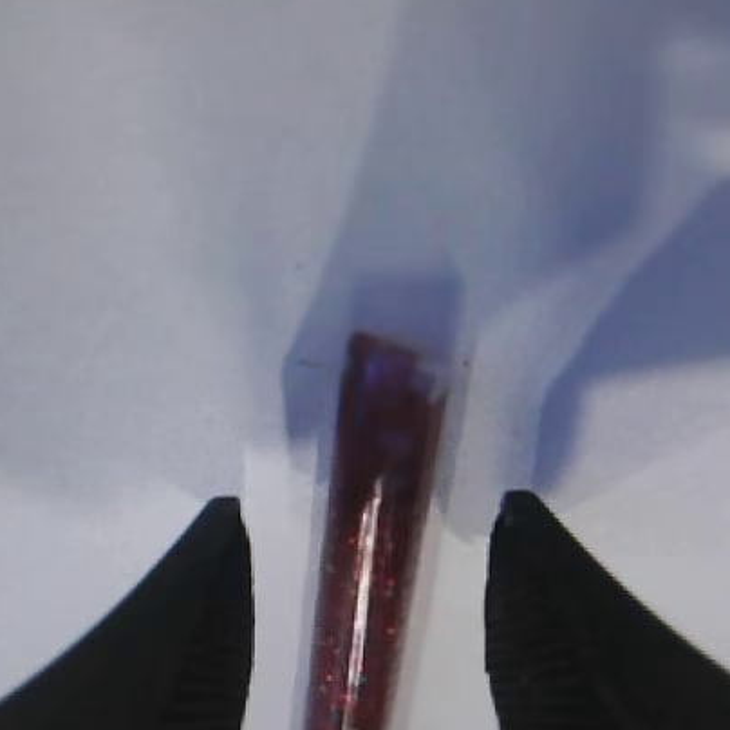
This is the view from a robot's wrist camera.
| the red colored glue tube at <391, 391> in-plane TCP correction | 0.4 centimeters right / 2.0 centimeters up. |
